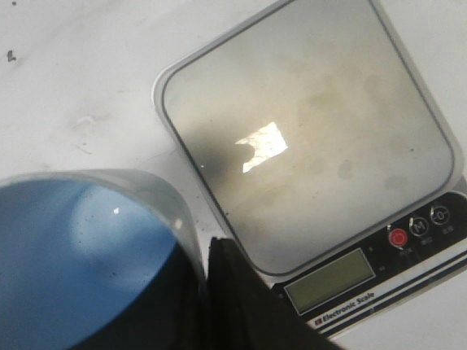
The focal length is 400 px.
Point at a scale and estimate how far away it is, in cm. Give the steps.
Position in the image: (308, 125)
Endpoints: (248, 20), (402, 298)
Apparent size = sqrt((402 - 248)**2 + (298 - 20)**2) = 318 px
True size ~ 19.5 cm
Distance from the camera = focal length * true size / apparent size = 400 * 19.5 / 318 = 24.5 cm
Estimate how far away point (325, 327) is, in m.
0.255
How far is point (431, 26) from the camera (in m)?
0.265
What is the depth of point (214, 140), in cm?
23.6
